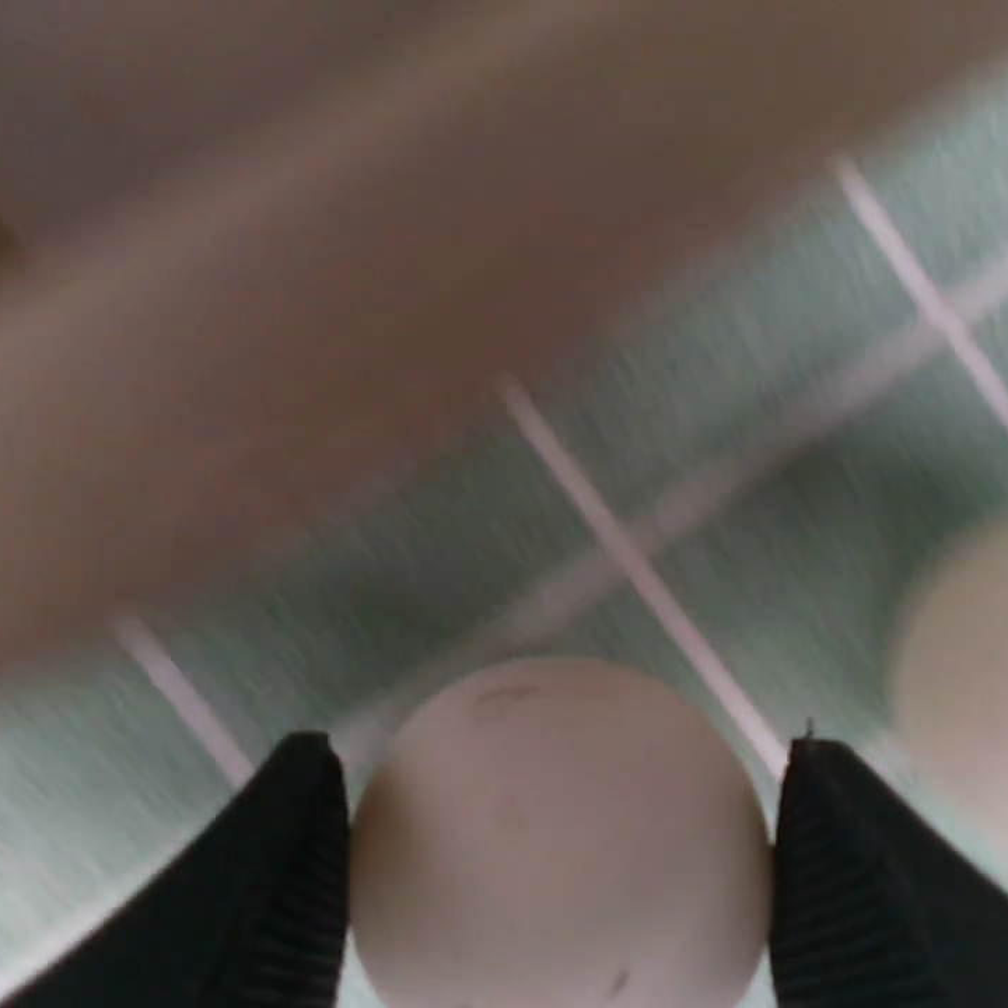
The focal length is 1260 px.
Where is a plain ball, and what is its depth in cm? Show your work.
Position in the image: (563, 856)
Edge pixels: (353, 833), (765, 833)
Apparent size = 765 - 353 = 412 px
True size ~ 3.5 cm
Depth = focal length * true size / apparent size = 1260 * 3.5 / 412 = 10.7 cm
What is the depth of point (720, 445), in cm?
14.7
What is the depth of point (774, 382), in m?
0.148
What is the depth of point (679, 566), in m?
0.145
